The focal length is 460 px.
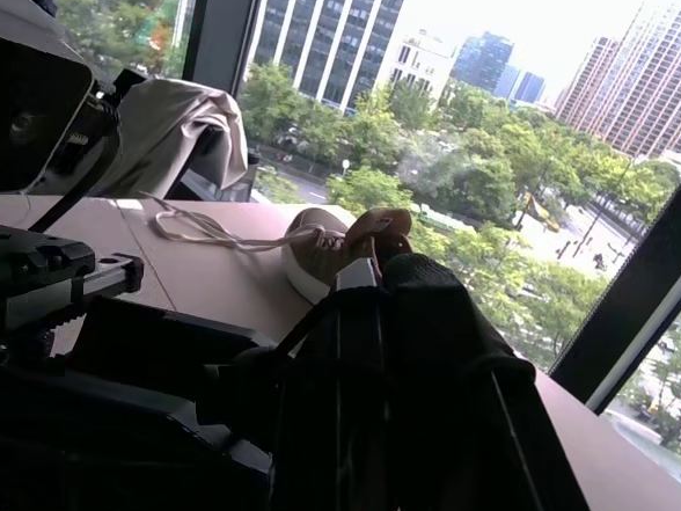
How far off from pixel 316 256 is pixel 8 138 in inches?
15.50

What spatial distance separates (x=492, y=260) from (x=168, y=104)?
2.592ft

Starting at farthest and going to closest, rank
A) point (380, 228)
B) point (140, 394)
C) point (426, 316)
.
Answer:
point (380, 228) > point (140, 394) > point (426, 316)

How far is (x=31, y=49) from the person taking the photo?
0.100 m

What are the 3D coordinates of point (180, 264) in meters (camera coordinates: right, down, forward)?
(-0.176, 0.010, 0.497)

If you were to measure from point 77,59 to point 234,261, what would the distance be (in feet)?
1.422

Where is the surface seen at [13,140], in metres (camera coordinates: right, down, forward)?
(-0.081, -0.028, 0.110)

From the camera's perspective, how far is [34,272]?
119 millimetres

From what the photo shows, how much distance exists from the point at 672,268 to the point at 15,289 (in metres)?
0.834

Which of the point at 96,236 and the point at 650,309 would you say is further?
the point at 650,309

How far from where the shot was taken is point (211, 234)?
0.573 metres

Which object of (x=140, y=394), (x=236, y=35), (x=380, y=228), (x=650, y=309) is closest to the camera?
(x=140, y=394)

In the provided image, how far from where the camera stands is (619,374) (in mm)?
802

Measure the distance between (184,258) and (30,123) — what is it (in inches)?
16.24

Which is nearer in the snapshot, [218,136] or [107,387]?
[107,387]

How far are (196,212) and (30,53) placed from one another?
0.519 metres

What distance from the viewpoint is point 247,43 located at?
1.155 metres

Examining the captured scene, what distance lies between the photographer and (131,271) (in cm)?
16.3

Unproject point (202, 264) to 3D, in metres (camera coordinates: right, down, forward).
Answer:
(-0.156, 0.010, 0.511)

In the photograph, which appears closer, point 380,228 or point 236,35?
point 380,228

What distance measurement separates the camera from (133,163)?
0.859m

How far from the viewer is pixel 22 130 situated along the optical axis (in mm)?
110

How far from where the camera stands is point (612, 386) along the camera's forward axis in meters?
0.819
